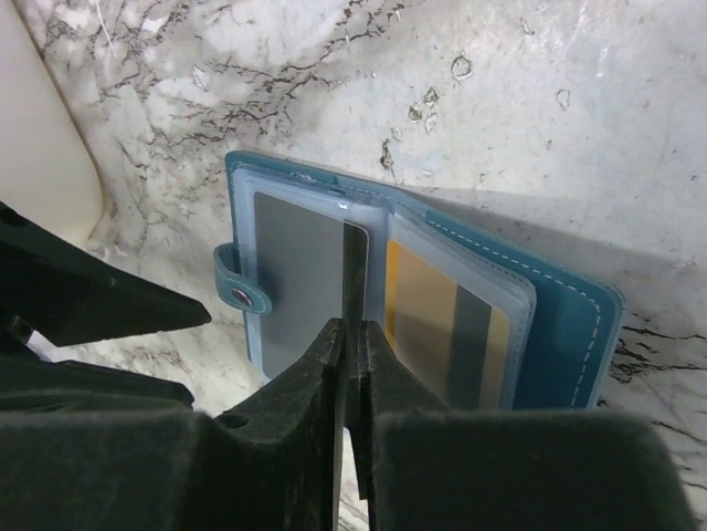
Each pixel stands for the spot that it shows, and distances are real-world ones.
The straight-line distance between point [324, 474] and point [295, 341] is 0.112 metres.
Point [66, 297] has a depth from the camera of 0.192 metres.
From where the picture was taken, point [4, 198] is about 0.256 metres away.
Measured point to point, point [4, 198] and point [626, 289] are 0.290 metres apart.
